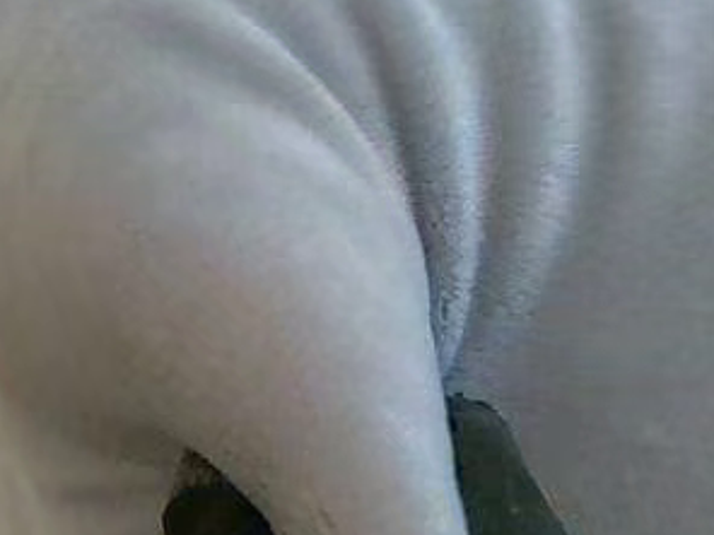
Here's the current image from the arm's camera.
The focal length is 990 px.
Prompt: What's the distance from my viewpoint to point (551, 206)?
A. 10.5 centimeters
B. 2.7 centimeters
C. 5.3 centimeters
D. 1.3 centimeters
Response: A

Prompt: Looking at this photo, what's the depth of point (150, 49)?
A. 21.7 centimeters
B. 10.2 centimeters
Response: B

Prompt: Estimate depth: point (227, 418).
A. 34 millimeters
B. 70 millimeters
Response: B

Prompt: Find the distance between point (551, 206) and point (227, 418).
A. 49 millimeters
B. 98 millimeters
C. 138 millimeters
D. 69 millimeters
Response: A

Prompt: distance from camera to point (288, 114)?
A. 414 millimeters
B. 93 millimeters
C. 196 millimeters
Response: B

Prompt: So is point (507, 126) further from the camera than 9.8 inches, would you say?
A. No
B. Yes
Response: A

